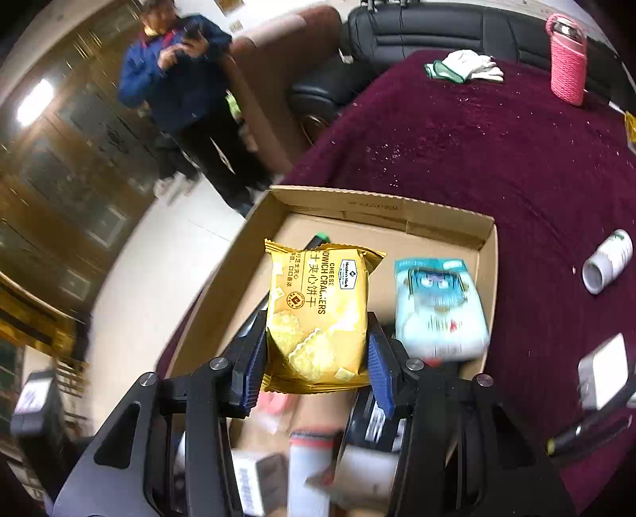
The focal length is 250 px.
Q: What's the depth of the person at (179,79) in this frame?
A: It's about 73.0 centimeters away.
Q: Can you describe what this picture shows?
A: A black gripper holds a small snack packet above an open cardboard box of packaged items on a cloth-covered table, with someone standing in the background.
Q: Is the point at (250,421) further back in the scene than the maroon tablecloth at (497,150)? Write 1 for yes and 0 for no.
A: 0
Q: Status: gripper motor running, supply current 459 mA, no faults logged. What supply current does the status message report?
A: 459 mA
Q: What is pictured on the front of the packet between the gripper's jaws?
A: It has pictures of crackers along with printed lettering.
